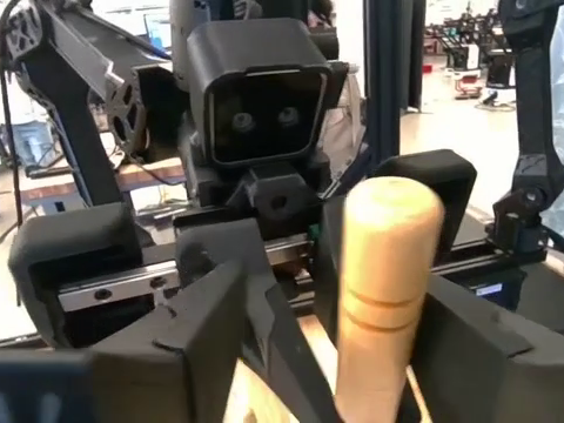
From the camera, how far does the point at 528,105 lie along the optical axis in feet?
1.748

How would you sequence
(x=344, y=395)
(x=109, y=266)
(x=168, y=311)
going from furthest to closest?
(x=109, y=266) → (x=344, y=395) → (x=168, y=311)

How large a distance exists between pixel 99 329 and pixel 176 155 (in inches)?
5.41

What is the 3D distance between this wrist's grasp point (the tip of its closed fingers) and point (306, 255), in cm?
7.2

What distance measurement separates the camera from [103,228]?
13.2 centimetres

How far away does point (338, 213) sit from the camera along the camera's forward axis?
0.145 metres

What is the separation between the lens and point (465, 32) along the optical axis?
5.167 metres

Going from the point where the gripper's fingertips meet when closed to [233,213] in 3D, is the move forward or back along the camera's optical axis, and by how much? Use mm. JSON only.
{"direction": "forward", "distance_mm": 54}

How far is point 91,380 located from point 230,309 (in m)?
0.055

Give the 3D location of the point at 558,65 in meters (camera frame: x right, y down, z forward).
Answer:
(1.322, -0.699, 1.798)

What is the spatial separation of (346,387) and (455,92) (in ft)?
19.343

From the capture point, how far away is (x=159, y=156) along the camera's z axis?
0.258m

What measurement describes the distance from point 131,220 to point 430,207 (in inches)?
4.38

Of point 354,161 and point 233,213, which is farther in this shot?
point 354,161

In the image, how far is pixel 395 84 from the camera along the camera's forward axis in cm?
45.0

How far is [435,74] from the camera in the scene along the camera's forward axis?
5279mm

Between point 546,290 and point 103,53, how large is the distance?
2.092 m

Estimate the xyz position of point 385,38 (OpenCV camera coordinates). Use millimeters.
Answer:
(118, -196, 430)

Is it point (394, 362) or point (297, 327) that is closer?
point (394, 362)

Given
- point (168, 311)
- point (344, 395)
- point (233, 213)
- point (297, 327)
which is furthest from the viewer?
point (233, 213)

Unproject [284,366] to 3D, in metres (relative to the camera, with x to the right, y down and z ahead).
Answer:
(0.001, 0.046, 0.114)

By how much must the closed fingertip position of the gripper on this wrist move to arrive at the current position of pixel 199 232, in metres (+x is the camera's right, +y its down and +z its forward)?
(-0.039, -0.013, 0.022)

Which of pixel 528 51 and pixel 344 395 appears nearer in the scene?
pixel 344 395

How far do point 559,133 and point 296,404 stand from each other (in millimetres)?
2256

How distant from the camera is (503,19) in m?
0.502

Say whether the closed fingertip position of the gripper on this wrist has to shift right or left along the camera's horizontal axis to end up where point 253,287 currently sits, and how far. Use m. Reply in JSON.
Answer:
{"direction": "left", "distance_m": 0.020}

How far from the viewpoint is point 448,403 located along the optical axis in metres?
0.077
